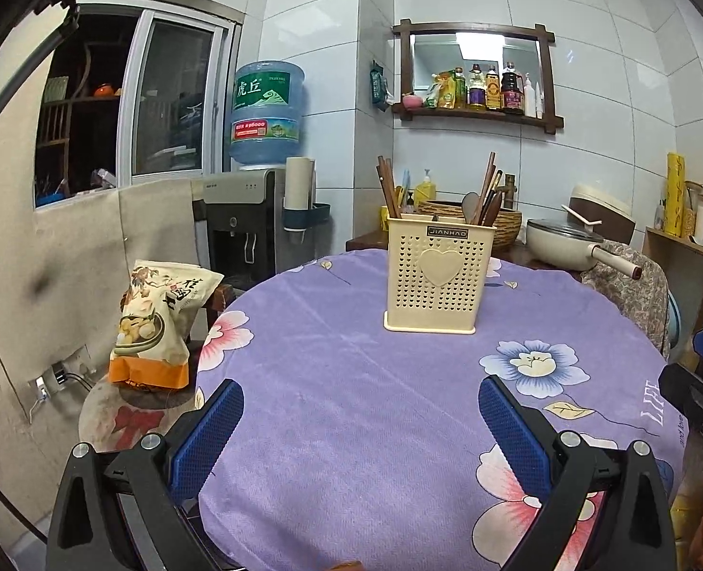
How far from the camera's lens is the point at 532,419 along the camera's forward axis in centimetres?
7.2

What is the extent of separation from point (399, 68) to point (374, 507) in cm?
152.4

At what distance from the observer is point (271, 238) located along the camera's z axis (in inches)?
35.50

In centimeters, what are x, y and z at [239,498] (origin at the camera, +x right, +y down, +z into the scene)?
(-8.1, 15.0, 15.7)

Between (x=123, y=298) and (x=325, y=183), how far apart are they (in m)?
0.794

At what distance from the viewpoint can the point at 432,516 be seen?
14.6cm

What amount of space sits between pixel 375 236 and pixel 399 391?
2.846 ft

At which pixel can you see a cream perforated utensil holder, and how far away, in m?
(439,275), 0.363 m

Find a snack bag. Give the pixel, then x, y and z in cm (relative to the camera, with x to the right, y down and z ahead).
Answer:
(157, 322), at (-31.6, 5.8, 39.9)

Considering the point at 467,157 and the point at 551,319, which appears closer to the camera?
the point at 551,319

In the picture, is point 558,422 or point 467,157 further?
point 467,157

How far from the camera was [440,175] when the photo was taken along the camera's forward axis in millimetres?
1218

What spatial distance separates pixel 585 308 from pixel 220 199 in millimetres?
1078

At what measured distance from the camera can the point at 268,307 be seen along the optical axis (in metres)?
0.461

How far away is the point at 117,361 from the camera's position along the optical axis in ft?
1.183

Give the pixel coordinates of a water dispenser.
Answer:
(253, 222)

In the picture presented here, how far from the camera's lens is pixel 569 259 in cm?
68.7

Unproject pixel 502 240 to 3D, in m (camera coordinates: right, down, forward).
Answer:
(0.488, -0.148, 0.853)

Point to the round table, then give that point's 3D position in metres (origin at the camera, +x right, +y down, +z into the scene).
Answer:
[363, 404], at (0.011, 0.112, 0.262)

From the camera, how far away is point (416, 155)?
4.056 feet

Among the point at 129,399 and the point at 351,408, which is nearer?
the point at 351,408
